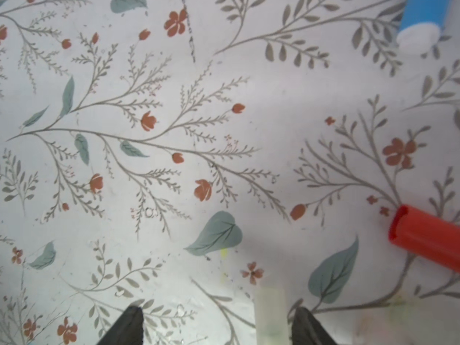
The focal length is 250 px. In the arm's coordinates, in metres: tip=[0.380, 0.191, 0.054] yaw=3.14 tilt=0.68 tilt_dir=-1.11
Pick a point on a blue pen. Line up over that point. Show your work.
Blue pen: at (427, 8)
Going straight down, the gripper lands at: (239, 292)
Error right in the image ≈ 0.086 m
Error up in the image ≈ 0.116 m
Image right, in the arm's axes = (cos(yaw), sin(yaw)) = (cos(3.14), sin(3.14)) = (-1.000, 0.002)
Image up, in the arm's axes = (-sin(yaw), cos(yaw)) = (-0.002, -1.000)
Move = error right · image right + error up · image up = 0.086 · (-1.000, 0.002) + 0.116 · (-0.002, -1.000) = (-0.086, -0.116) m
Target = tip + move = (0.380, 0.191) + (-0.086, -0.116) = (0.294, 0.075) m
Length of the move = √((-0.086)² + (-0.116)²) = 0.144 m
Lined up before moving (within 0.02 m)? 0.144 ≥ 0.02, so no
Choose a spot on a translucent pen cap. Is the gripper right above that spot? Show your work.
Translucent pen cap: at (271, 333)
Going straight down, the gripper lands at: (239, 292)
Error right in the image ≈ 0.016 m
Error up in the image ≈ -0.016 m
Image right, in the arm's axes = (cos(yaw), sin(yaw)) = (cos(3.14), sin(3.14)) = (-1.000, 0.002)
Image up, in the arm's axes = (-sin(yaw), cos(yaw)) = (-0.002, -1.000)
Move = error right · image right + error up · image up = 0.016 · (-1.000, 0.002) + (-0.016) · (-0.002, -1.000) = (-0.016, 0.016) m
Target = tip + move = (0.380, 0.191) + (-0.016, 0.016) = (0.364, 0.207) m
Length of the move = √((-0.016)² + 0.016²) = 0.023 m
Lined up (within 0.02 m)? 0.023 ≥ 0.02, so no
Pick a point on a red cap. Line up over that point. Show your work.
Red cap: at (457, 248)
Going straight down, the gripper lands at: (239, 292)
Error right in the image ≈ 0.087 m
Error up in the image ≈ 0.026 m
Image right, in the arm's axes = (cos(yaw), sin(yaw)) = (cos(3.14), sin(3.14)) = (-1.000, 0.002)
Image up, in the arm's axes = (-sin(yaw), cos(yaw)) = (-0.002, -1.000)
Move = error right · image right + error up · image up = 0.087 · (-1.000, 0.002) + 0.026 · (-0.002, -1.000) = (-0.087, -0.026) m
Target = tip + move = (0.380, 0.191) + (-0.087, -0.026) = (0.293, 0.165) m
Length of the move = √((-0.087)² + (-0.026)²) = 0.091 m
Lined up before moving (within 0.02 m)? 0.091 ≥ 0.02, so no
